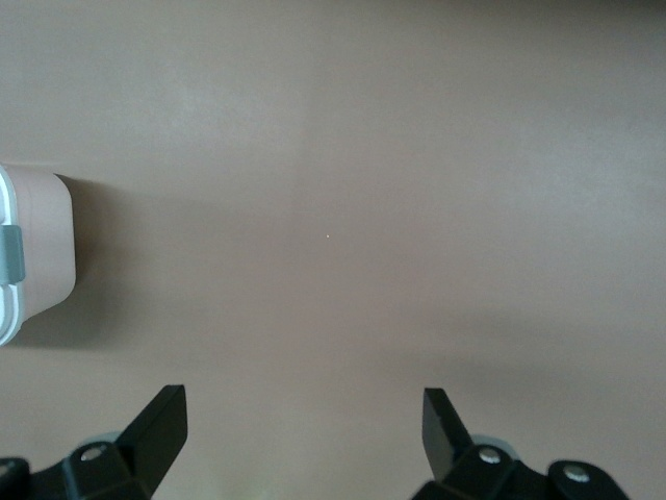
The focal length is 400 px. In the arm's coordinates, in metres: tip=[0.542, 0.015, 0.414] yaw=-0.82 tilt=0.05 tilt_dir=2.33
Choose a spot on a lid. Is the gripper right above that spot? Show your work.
Lid: at (13, 266)
Spot straight below the gripper: (339, 259)
Error right in the image ≈ -0.338 m
Error up in the image ≈ 0.019 m
Image right, in the arm's axes = (cos(yaw), sin(yaw)) = (cos(-0.82), sin(-0.82)) = (0.682, -0.731)
Image up, in the arm's axes = (-sin(yaw), cos(yaw)) = (0.731, 0.682)
Move = error right × image right + error up × image up = -0.338 × (0.682, -0.731) + 0.019 × (0.731, 0.682) = (-0.217, 0.260) m
Goal = tip + move = (0.542, 0.015) + (-0.217, 0.260) = (0.325, 0.275) m
Length of the move = √((-0.217)² + 0.260²) = 0.339 m
Lined up (within 0.02 m)? 0.339 ≥ 0.02, so no
